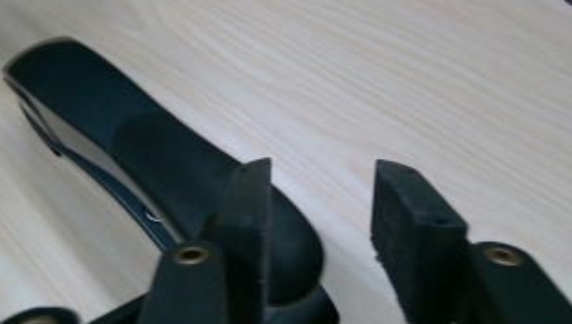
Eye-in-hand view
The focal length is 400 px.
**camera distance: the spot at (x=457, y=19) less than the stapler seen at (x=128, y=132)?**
No.

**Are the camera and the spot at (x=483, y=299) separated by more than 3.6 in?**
No.

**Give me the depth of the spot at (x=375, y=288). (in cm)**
20.6 cm.

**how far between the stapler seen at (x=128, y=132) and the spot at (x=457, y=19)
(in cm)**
27.2 cm.

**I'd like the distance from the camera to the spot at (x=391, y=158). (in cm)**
25.0 cm.

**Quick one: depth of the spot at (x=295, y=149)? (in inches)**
10.0 in.

